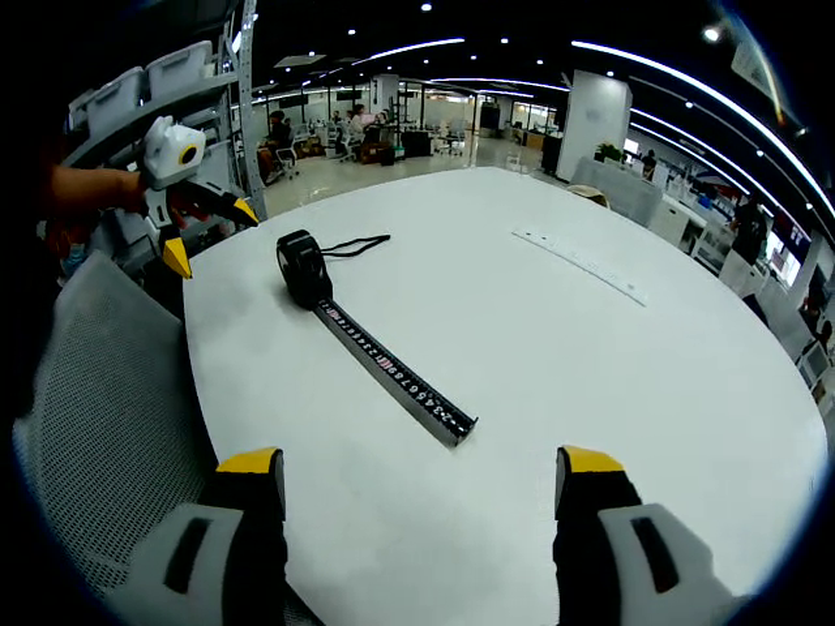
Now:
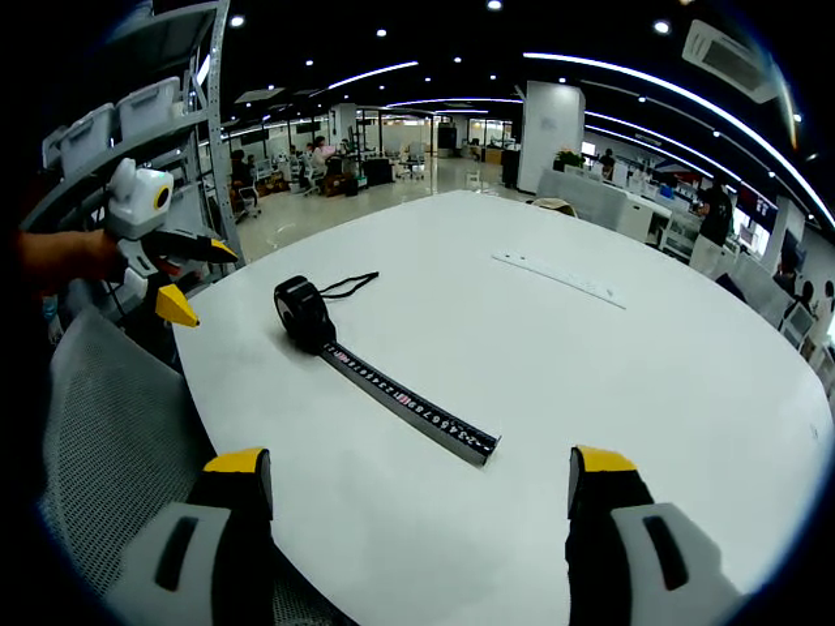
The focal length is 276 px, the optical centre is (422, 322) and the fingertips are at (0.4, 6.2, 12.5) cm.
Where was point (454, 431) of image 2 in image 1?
[430, 404]
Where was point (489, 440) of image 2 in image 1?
[466, 420]
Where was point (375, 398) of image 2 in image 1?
[358, 359]
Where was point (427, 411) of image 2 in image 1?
[406, 379]
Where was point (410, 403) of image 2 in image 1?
[390, 368]
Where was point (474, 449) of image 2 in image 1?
[447, 427]
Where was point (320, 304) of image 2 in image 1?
[318, 259]
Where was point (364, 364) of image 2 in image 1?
[353, 323]
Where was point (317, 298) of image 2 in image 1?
[316, 252]
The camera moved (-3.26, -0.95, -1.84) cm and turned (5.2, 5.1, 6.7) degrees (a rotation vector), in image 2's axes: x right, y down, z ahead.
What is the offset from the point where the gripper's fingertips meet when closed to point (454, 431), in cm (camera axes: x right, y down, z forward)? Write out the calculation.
In image 1: (430, 404)
Lens distortion: small
With the camera's turn undone = (430, 404) rotated by (-5.2, -5.1, -6.7) degrees = (417, 432)
Shift in x = 417 - 454 = -37 px
Pixels from centre = 417 - 422 = -5 px
Depth = (focal length · move right - pixels from centre · move ahead) / shift = (276 · (-3.26) - (-5) · (-1.84)) / (-37) = (-899.76 - 9.2) / (-37) = -908.96 / (-37) = 24.6 cm
Right of the camera ≈ 3.1 cm
Down from the camera ≈ 10.3 cm
Offset = (right, down, depth) - fingertips = (3.1, 10.3, 24.6) - (0.4, 6.2, 12.5) = (2.7, 4.1, 12.1) cm
Would closing now pinch that exact spot? no
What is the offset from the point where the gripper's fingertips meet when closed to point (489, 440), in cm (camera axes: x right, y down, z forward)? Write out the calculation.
In image 1: (466, 420)
Lens distortion: too large to triangulate
Depth by eye ≈ 22.6 cm
Right of the camera ≈ 6.1 cm
Down from the camera ≈ 10.6 cm
Offset = (right, down, depth) - fingertips = (6.1, 10.6, 22.6) - (0.4, 6.2, 12.5) = (5.7, 4.4, 10.1) cm
Would closing now pinch that exact spot? no
